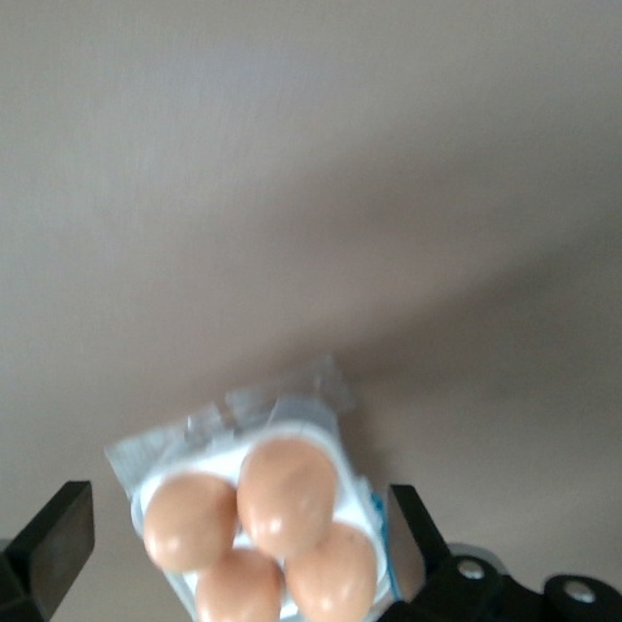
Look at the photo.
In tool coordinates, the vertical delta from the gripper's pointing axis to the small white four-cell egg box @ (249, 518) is 1 in down.
